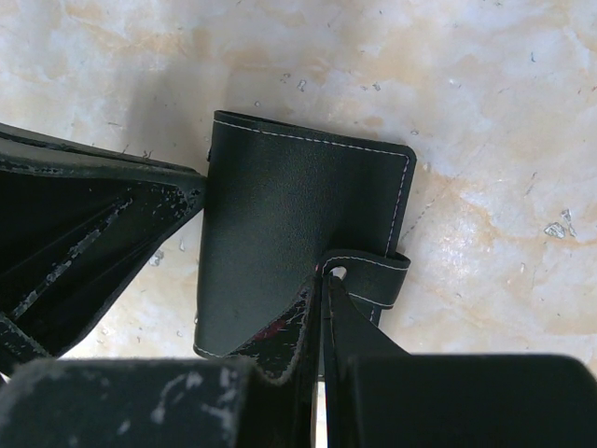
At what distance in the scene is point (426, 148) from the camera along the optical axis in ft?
0.50

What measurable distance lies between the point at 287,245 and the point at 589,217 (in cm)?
11.9

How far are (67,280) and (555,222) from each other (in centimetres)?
17.4

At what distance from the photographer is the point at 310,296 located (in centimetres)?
11.7

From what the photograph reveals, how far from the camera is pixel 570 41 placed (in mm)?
131

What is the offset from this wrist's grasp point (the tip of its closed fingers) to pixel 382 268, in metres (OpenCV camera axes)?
(0.023, -0.004, 0.007)

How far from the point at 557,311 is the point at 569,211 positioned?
0.143ft

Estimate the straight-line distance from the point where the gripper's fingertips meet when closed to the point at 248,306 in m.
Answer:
0.04

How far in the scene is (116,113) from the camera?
0.17 m

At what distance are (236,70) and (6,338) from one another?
11.4 centimetres

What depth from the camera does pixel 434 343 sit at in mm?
172

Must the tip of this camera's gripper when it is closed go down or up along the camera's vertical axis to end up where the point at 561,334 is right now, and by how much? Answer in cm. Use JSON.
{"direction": "down", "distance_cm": 2.6}

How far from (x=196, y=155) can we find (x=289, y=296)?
2.78 inches

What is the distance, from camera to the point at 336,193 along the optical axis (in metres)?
0.15

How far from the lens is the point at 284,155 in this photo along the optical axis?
15.6 cm

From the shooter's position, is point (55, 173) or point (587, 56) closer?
point (55, 173)

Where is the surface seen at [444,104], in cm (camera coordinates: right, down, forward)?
(5.4, -4.5, 14.6)

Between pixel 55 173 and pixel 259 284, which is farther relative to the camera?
pixel 259 284

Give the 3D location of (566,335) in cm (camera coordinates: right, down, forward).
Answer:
(11.5, 4.8, 16.1)

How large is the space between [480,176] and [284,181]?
2.99 inches

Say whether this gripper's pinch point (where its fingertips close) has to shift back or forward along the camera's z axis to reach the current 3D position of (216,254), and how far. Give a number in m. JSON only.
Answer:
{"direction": "forward", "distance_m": 0.026}

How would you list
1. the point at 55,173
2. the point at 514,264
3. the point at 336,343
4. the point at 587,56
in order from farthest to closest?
the point at 514,264, the point at 587,56, the point at 55,173, the point at 336,343

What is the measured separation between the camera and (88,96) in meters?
0.17

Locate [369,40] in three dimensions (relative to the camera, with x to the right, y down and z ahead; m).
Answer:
(0.026, -0.067, 0.145)

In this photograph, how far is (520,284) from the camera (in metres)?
0.16

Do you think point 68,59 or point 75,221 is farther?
point 68,59

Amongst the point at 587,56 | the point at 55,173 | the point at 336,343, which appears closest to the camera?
the point at 336,343
